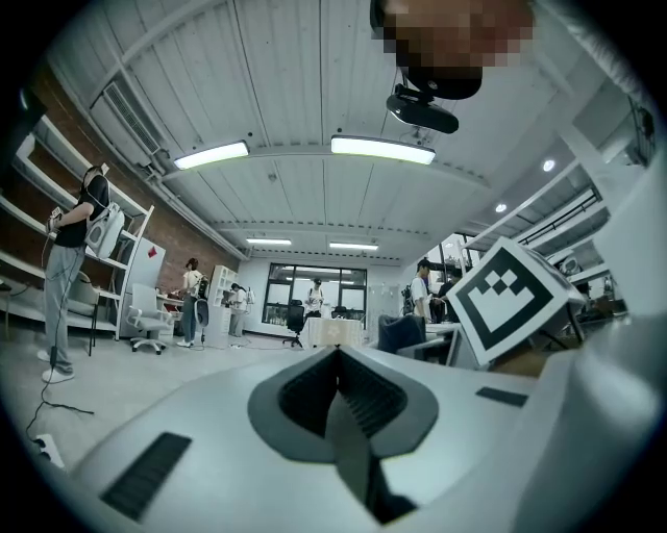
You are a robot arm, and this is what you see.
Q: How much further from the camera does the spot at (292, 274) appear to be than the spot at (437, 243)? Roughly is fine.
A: 1.3 m
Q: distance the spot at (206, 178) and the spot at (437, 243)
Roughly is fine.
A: 5.4 m
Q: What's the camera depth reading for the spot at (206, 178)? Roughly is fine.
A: 2.2 m
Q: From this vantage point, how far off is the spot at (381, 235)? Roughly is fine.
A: 3.7 m
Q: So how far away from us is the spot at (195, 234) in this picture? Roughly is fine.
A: 3.1 m
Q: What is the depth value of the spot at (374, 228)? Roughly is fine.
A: 3.7 m
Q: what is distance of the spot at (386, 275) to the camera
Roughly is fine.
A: 5.2 m
